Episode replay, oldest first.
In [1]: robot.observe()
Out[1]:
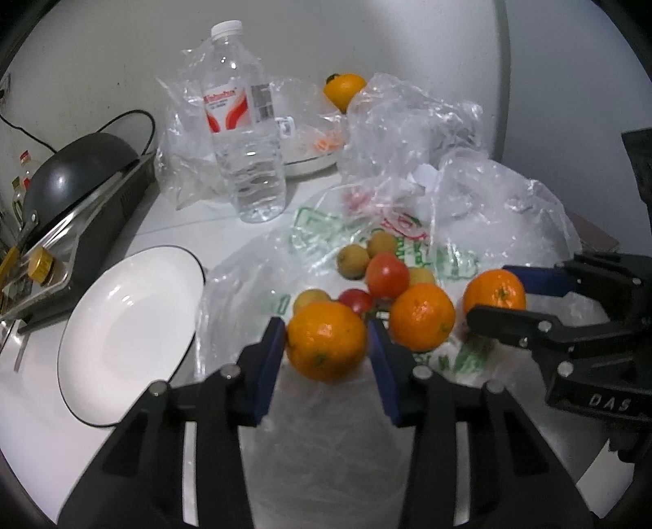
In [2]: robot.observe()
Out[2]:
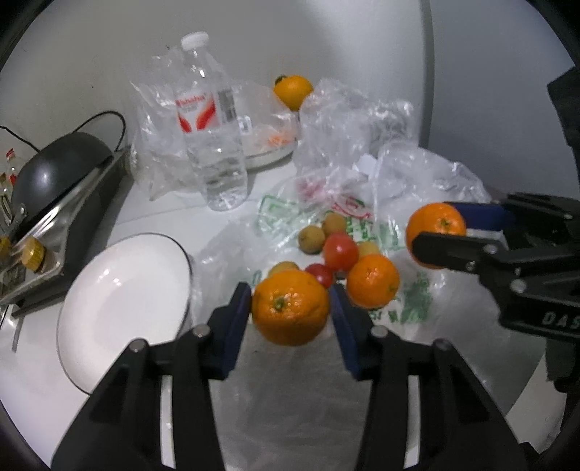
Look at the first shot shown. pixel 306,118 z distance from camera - 30.8 centimetres
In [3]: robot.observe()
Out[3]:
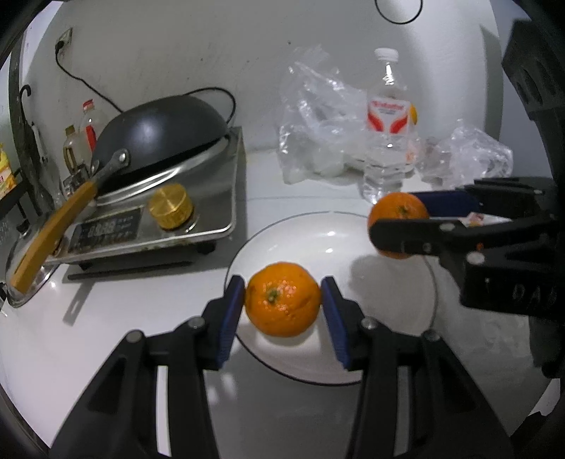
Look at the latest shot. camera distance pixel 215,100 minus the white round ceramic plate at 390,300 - 30.7 centimetres
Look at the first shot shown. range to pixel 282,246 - 20.2 centimetres
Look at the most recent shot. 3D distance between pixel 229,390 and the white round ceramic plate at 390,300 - 14.8 centimetres
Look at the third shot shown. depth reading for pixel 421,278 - 15.4 centimetres
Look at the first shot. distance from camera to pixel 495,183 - 17.9 centimetres
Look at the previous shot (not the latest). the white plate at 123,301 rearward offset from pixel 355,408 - 6.7 centimetres
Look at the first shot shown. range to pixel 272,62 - 39.8 centimetres
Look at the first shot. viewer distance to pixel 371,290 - 14.9 centimetres
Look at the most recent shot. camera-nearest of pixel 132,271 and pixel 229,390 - Pixel 229,390
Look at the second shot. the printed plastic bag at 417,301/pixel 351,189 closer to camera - The printed plastic bag at 417,301
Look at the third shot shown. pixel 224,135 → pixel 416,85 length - 59.5 centimetres
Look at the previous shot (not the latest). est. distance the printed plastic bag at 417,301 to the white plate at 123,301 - 27.2 centimetres
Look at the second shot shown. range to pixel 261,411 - 10.6 centimetres
